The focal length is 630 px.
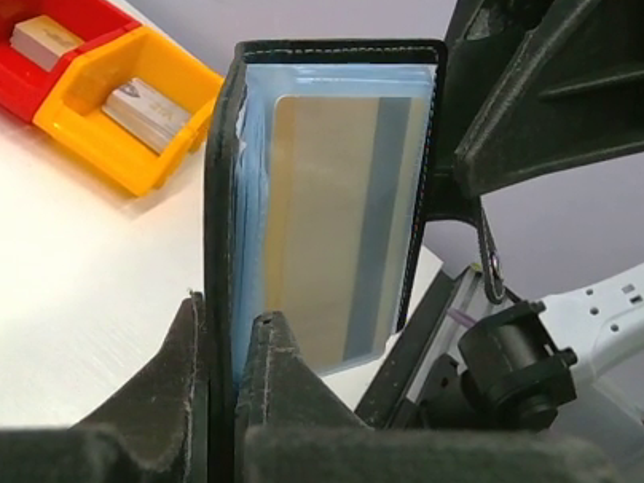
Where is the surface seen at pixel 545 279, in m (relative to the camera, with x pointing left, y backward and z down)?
(-0.281, -0.808, 0.048)

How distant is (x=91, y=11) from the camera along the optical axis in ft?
2.132

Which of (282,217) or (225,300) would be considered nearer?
(225,300)

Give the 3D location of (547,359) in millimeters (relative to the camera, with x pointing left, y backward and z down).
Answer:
(-167, -477, 88)

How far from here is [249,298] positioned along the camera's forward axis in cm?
14.2

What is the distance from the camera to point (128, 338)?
0.464 m

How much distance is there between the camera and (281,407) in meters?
0.084

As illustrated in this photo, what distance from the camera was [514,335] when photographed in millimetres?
494

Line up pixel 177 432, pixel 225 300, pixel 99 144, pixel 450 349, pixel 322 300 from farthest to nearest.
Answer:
pixel 450 349, pixel 99 144, pixel 322 300, pixel 225 300, pixel 177 432

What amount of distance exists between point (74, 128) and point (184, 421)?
0.517 m

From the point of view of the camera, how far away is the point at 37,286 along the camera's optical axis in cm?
45.1

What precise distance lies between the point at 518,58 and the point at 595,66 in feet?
0.090

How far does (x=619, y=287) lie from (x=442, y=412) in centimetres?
17.6

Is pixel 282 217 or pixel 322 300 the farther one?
pixel 322 300

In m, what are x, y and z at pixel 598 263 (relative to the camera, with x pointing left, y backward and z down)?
(-0.333, -0.777, 0.027)

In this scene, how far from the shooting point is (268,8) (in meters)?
0.806

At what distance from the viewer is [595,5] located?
0.608 feet

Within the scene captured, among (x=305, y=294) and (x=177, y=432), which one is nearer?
(x=177, y=432)

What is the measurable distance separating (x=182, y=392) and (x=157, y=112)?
1.963 feet

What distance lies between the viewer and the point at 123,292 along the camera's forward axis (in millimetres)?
492

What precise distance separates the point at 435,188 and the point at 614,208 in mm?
606

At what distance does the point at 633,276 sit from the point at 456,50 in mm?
351

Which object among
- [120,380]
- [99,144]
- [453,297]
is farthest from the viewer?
[453,297]
